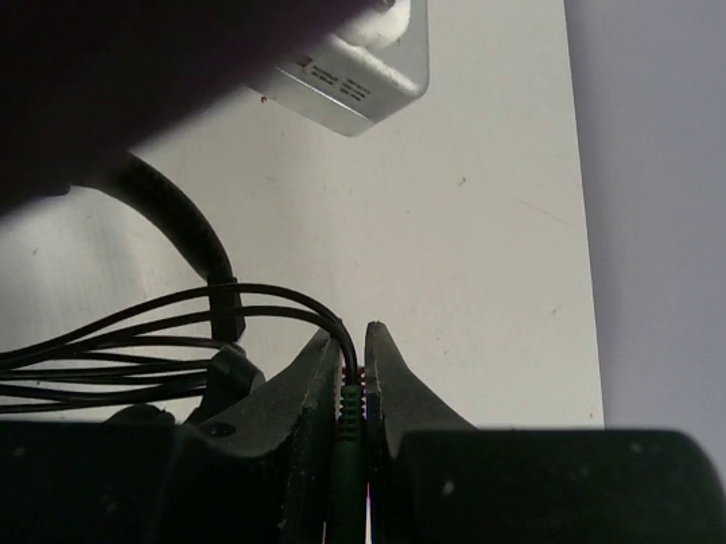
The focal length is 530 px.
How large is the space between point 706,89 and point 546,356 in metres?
0.279

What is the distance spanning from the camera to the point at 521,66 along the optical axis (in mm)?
500

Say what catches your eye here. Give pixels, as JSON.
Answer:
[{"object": "blurred black mass", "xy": [108, 41]}]

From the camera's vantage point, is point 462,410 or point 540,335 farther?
point 540,335

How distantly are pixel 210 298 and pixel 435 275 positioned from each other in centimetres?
27.9

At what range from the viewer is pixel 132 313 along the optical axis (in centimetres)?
30.8

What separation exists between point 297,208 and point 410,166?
0.108m

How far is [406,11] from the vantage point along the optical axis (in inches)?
3.99

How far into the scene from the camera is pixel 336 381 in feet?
0.386

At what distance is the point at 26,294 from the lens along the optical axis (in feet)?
0.976

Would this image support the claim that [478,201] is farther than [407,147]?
Yes

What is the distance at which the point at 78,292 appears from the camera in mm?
311

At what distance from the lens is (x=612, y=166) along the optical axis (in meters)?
0.530

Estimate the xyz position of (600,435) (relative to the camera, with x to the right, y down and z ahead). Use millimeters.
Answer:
(16, 11, 35)

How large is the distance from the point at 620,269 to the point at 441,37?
0.298 m

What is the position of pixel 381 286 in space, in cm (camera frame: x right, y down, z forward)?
(1.5, 1.1, 42.0)

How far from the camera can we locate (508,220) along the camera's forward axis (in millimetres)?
493

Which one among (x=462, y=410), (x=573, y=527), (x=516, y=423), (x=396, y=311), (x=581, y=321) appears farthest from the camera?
(x=581, y=321)
